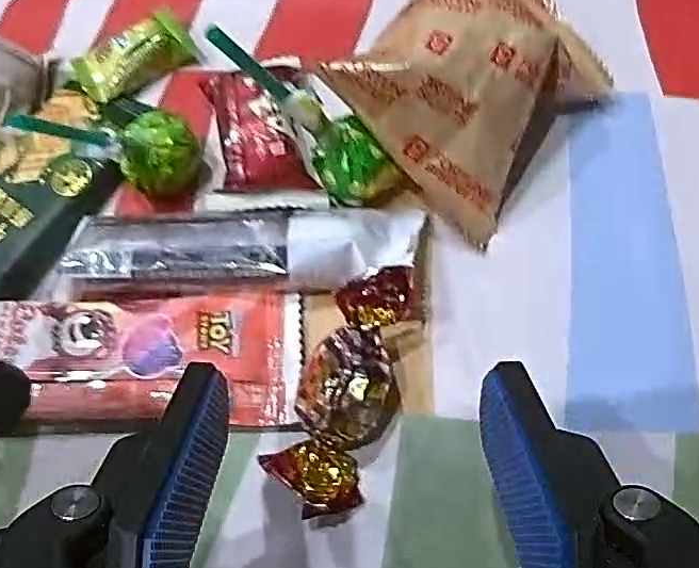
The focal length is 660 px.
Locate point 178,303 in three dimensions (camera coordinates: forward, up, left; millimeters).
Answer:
(170, -6, 45)

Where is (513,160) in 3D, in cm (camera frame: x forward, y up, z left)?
(18.8, 3.6, -4.8)

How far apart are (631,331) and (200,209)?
0.13m

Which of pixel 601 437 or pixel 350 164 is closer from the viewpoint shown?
pixel 601 437

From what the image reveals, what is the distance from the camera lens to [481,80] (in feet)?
0.52

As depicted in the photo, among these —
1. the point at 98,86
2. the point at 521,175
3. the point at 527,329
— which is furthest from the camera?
the point at 98,86

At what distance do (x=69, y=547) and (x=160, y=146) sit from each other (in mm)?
134

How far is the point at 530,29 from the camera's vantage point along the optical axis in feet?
0.53

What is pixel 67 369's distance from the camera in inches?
6.34

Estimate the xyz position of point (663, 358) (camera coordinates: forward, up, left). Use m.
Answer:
(0.156, -0.021, -0.080)

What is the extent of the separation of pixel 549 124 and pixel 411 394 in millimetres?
94

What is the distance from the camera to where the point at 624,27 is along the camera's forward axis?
0.678ft

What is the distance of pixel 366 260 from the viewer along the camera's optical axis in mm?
161

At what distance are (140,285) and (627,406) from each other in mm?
130

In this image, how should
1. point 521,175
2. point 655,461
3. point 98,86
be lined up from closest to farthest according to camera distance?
1. point 655,461
2. point 521,175
3. point 98,86

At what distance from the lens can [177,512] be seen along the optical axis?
3.43 inches

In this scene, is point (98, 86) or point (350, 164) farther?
point (98, 86)

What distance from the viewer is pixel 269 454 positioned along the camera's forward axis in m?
0.15

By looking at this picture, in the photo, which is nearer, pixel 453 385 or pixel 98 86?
pixel 453 385

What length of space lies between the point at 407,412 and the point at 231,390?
0.04 metres

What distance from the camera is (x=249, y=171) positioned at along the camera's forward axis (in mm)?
179

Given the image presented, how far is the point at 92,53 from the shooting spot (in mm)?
220

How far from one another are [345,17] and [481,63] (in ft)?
0.28
